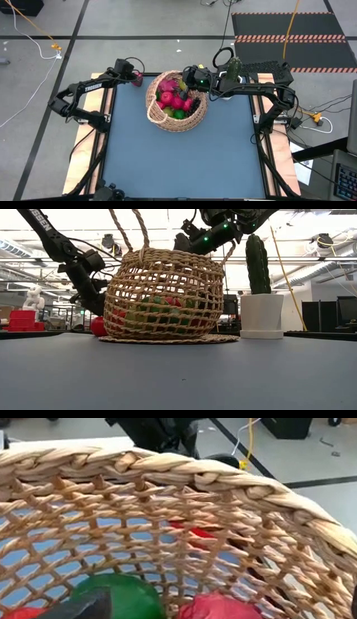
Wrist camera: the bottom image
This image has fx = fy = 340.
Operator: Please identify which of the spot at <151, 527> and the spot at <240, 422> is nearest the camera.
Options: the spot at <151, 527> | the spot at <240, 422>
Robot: the spot at <151, 527>
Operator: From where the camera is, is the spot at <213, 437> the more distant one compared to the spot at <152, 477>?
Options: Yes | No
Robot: Yes
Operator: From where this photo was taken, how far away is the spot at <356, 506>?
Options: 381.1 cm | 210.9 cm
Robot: 210.9 cm
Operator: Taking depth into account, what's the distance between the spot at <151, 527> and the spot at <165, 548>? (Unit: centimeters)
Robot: 2.5 cm
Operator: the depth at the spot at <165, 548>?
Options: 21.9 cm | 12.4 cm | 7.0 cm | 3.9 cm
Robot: 21.9 cm
